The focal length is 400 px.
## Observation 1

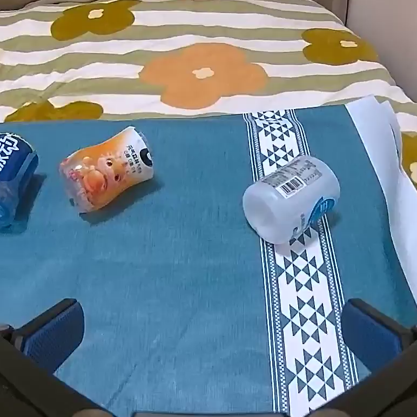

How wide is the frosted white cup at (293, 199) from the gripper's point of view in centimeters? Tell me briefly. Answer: I'd say 6.0 centimeters.
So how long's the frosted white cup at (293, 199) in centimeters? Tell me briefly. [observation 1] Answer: Around 9.1 centimeters long.
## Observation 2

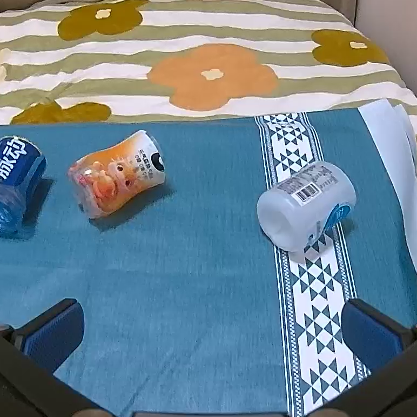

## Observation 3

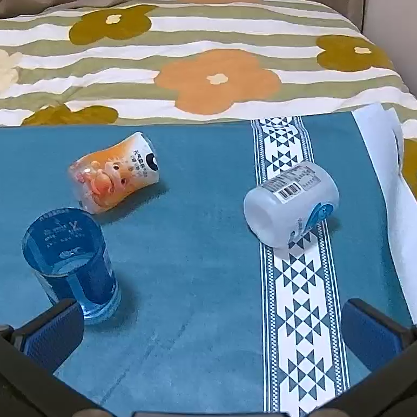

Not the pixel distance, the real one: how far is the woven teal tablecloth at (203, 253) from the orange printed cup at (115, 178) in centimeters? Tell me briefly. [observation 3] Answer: roughly 11.3 centimeters
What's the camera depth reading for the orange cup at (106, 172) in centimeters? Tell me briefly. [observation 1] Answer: The camera is 36.7 centimeters from the orange cup at (106, 172).
